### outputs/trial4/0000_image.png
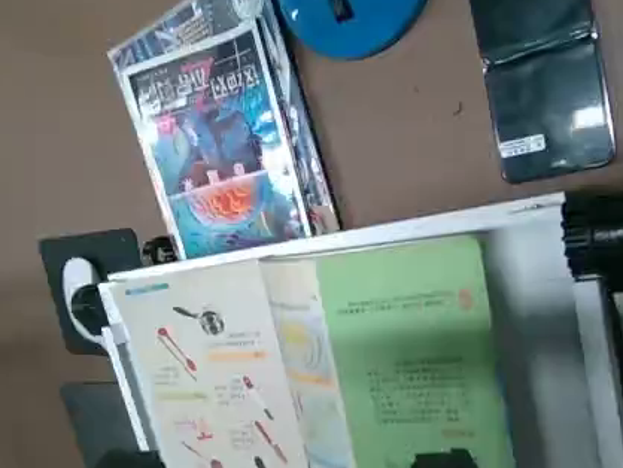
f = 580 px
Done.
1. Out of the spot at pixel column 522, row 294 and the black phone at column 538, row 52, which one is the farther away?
black phone at column 538, row 52
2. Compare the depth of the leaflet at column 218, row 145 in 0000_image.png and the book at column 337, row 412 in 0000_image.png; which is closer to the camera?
book
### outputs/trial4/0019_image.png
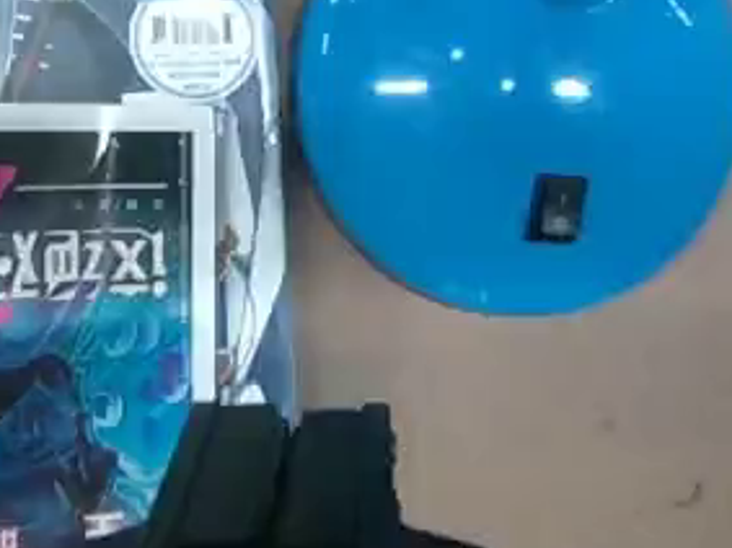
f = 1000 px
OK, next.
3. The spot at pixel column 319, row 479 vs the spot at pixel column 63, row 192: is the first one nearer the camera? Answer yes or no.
Yes
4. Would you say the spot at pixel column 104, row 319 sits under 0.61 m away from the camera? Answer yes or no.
Yes
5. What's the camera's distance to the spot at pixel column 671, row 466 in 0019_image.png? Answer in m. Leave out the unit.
0.322
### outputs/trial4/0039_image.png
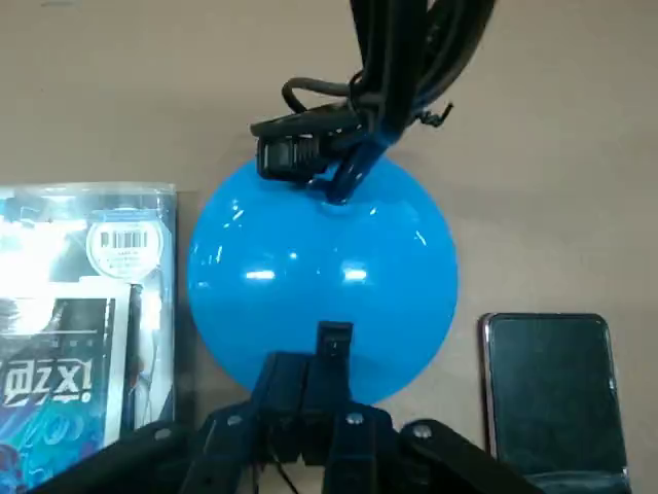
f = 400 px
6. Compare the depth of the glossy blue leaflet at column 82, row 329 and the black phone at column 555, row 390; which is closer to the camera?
glossy blue leaflet
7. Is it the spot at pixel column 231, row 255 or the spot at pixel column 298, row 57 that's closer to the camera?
spot at pixel column 231, row 255
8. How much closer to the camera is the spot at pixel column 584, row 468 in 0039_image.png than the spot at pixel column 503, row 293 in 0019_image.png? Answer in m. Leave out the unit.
0.092
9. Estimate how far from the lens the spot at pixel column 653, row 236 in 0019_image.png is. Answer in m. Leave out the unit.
0.302
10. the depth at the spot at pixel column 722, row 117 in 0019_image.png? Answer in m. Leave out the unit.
0.302
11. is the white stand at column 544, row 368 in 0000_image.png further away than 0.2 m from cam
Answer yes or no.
Yes
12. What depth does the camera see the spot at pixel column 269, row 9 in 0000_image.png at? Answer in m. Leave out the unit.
0.496
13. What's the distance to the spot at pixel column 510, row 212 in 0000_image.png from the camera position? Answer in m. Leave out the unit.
0.297
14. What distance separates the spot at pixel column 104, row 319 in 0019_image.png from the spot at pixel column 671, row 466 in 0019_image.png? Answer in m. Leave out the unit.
0.179
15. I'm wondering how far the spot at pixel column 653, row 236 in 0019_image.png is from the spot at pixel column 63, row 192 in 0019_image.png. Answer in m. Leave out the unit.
0.171
